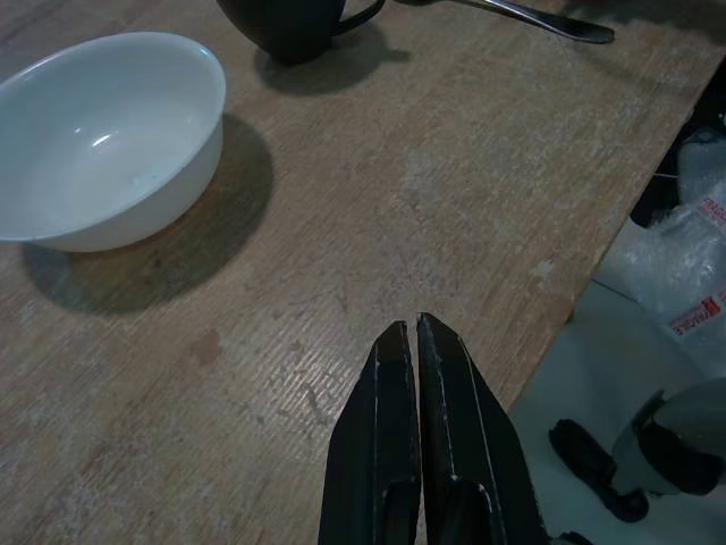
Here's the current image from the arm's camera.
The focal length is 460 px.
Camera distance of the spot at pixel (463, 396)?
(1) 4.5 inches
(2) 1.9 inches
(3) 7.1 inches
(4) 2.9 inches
(4) 2.9 inches
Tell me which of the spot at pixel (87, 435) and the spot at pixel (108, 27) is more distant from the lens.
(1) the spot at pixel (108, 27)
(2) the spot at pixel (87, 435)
(1) the spot at pixel (108, 27)
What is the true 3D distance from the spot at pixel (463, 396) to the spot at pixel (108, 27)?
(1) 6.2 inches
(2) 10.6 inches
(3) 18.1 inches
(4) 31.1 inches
(3) 18.1 inches
